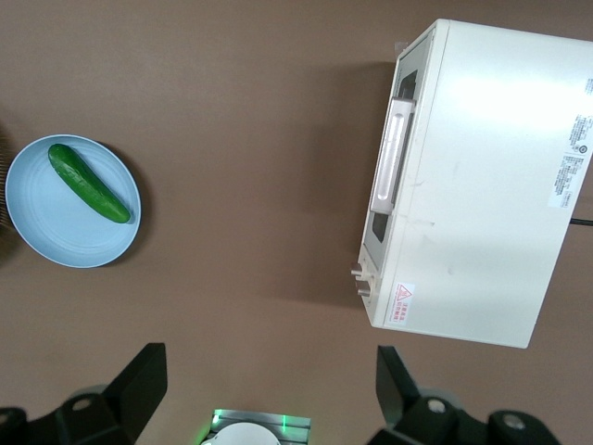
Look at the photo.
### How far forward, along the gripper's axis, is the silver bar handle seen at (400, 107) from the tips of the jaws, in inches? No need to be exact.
11 in ahead.

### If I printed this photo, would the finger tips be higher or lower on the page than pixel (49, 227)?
In the photo, the finger tips appear lower than pixel (49, 227).

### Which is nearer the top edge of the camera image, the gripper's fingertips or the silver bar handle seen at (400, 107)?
The silver bar handle seen at (400, 107) is nearer the top of the camera image than the gripper's fingertips.

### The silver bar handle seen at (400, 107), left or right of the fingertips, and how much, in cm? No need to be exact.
About 12 cm right, I think.

